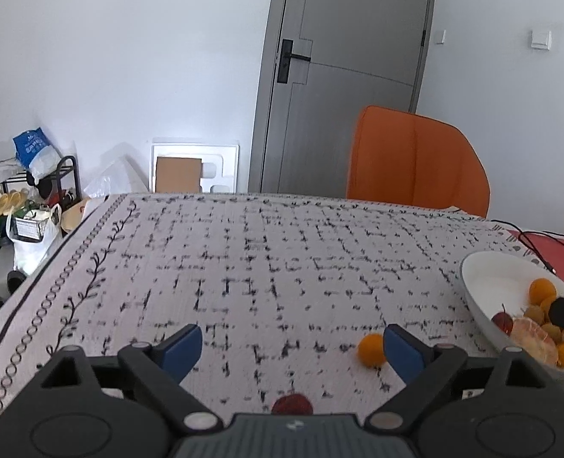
Question: Give me the range from the camera to the table seen at (254, 275). Answer in a sentence.
Answer: Measured from the camera, the table seen at (254, 275) is 11.5 in away.

Question: Distance from the table seen at (254, 275) to the spot at pixel (237, 306)? Answer in a sentence.
Answer: The straight-line distance between the spot at pixel (237, 306) and the table seen at (254, 275) is 1.9 in.

Question: Camera-to-spot at pixel (237, 306) range? Answer in a sentence.
Answer: The distance between the lens and the spot at pixel (237, 306) is 9.8 in.

Question: When you look at this photo, can you tell me which of the two, the spot at pixel (427, 138) or the spot at pixel (438, 383), is positioned farther away from the camera that took it? Answer in a sentence.
Answer: Of the two, the spot at pixel (427, 138) and the spot at pixel (438, 383), the farther is the spot at pixel (427, 138).

Question: How much distance lies between the spot at pixel (444, 322) and the spot at pixel (562, 310), point to point? Answer in a sentence.
Answer: Taking depth into account, the spot at pixel (444, 322) and the spot at pixel (562, 310) are 4.8 in apart.

Question: What distance is there between the spot at pixel (306, 343) and the spot at pixel (438, 383)? Answer in a sentence.
Answer: The Euclidean distance from the spot at pixel (306, 343) to the spot at pixel (438, 383) measures 6.5 in.

